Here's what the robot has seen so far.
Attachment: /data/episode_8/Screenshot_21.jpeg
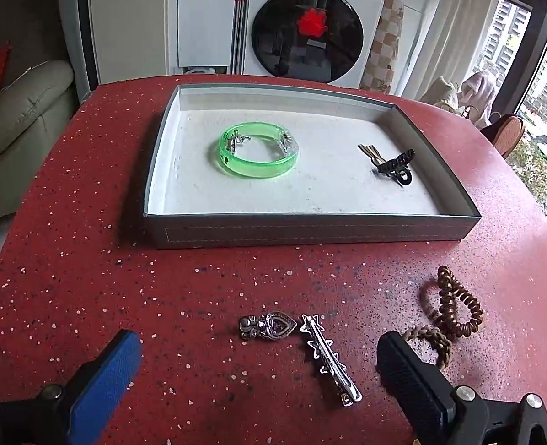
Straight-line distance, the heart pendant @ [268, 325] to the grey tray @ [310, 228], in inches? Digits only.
2.9
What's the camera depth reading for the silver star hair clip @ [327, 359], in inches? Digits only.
5.9
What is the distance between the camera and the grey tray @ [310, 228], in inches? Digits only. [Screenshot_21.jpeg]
7.7
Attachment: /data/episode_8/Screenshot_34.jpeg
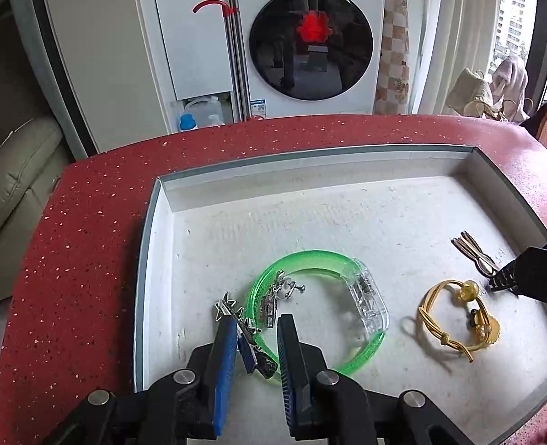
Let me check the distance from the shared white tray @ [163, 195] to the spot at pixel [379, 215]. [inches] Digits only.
6.3
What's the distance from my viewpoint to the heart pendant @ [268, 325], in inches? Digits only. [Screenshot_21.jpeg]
6.4
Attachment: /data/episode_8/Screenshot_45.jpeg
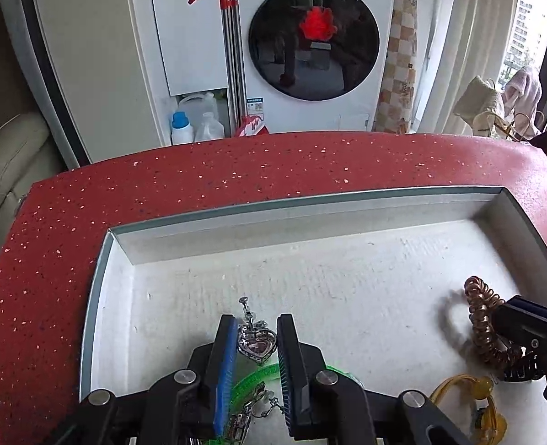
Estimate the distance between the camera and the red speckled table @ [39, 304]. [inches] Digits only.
5.7
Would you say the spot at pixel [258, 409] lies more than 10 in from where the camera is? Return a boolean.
false
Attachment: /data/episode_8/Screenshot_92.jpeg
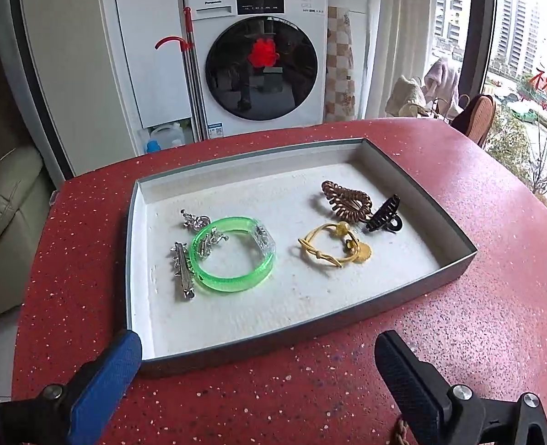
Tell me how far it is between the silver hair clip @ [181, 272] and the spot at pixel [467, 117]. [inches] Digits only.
37.4
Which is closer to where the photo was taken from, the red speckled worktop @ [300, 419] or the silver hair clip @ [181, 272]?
red speckled worktop
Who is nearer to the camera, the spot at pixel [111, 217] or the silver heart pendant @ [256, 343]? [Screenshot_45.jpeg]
silver heart pendant @ [256, 343]
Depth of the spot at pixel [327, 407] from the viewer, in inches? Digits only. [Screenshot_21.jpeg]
5.4
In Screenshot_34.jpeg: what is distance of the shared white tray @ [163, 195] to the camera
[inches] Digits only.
7.6
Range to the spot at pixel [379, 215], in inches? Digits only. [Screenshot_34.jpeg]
8.0
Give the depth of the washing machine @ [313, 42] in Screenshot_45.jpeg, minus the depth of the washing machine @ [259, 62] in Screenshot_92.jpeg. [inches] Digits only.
-7.6
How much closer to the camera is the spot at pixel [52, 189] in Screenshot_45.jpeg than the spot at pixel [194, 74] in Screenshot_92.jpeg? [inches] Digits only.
25.5
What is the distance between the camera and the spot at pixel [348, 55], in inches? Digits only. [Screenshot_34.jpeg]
38.7
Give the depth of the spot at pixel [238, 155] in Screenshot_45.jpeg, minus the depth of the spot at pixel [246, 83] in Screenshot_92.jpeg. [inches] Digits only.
-34.4
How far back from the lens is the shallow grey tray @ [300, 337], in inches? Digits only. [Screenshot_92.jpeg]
7.1
